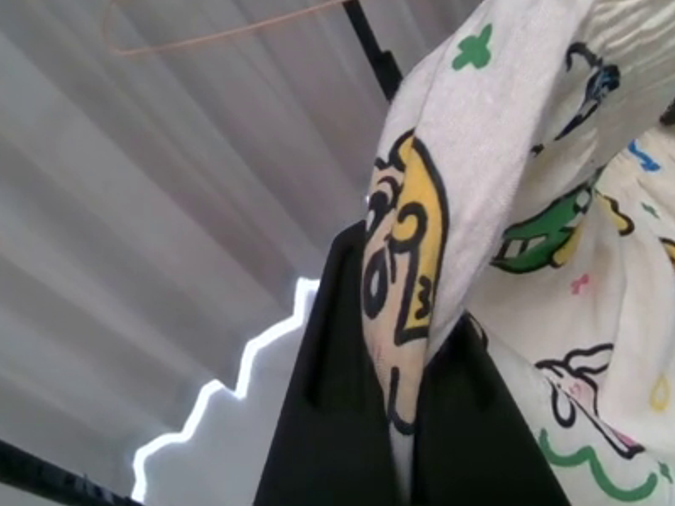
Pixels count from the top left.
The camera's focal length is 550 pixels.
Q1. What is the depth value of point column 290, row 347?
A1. 1.48 metres

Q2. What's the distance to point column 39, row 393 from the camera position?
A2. 1.27 metres

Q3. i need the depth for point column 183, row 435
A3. 1.46 metres

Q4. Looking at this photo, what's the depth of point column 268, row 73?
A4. 1.38 metres

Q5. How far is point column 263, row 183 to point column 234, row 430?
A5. 0.65 metres

